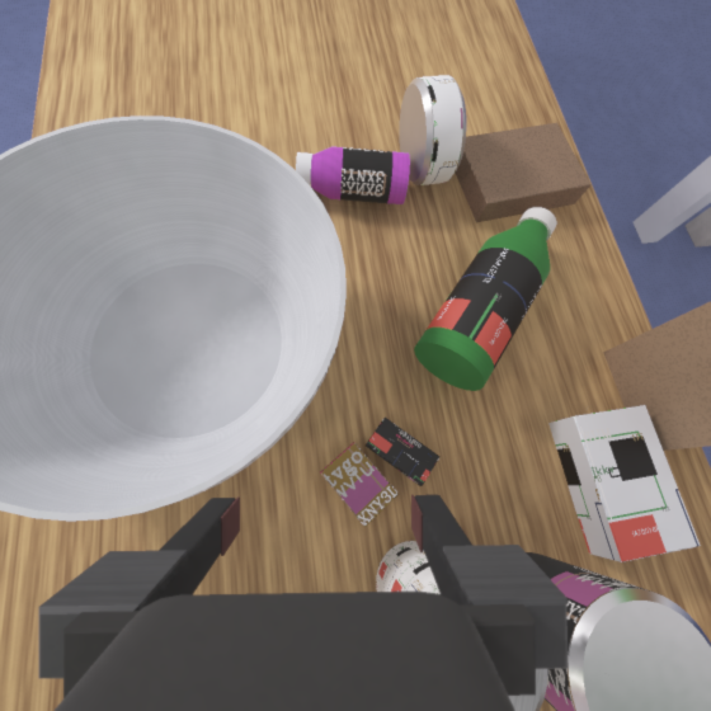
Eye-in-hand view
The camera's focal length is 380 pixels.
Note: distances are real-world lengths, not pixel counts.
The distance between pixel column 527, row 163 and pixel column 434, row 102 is 11.9 centimeters.
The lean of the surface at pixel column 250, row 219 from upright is 28 deg.
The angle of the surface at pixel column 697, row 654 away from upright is 90 deg.
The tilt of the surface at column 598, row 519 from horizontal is 90 deg.
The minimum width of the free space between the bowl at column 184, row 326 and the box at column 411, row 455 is 6.8 centimeters.
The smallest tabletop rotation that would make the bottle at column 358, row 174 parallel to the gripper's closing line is 3 deg.
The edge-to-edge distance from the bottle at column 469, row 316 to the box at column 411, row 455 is 5.5 centimeters.
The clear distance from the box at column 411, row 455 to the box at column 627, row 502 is 9.8 centimeters.
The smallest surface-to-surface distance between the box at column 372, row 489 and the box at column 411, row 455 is 0.5 centimeters.
